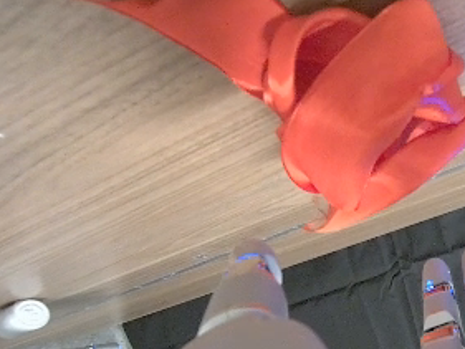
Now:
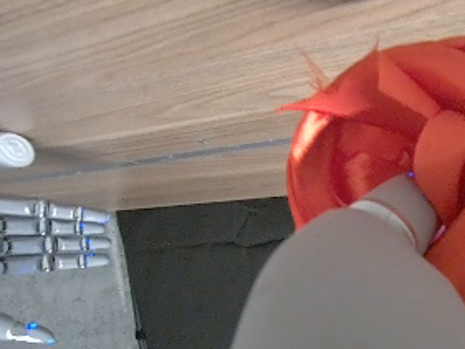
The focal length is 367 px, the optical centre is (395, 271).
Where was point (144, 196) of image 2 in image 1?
[147, 306]
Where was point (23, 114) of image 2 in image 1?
[36, 284]
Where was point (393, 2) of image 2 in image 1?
hidden
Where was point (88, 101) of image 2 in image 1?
[97, 261]
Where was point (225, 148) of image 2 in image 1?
[223, 254]
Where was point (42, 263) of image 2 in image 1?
out of view
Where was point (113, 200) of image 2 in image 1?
[118, 318]
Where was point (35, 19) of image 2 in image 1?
[51, 224]
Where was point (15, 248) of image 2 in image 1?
out of view
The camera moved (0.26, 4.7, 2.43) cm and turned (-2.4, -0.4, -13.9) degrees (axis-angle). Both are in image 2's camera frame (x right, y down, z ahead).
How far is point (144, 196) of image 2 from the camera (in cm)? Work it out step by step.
Match in image 1: (147, 306)
Lens distortion: small, but non-square pixels can throw off triangulation
Depth ≈ 68.8 cm
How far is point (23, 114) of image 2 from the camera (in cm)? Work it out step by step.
Match in image 1: (36, 284)
Lens distortion: small, but non-square pixels can throw off triangulation
Depth ≈ 34.7 cm
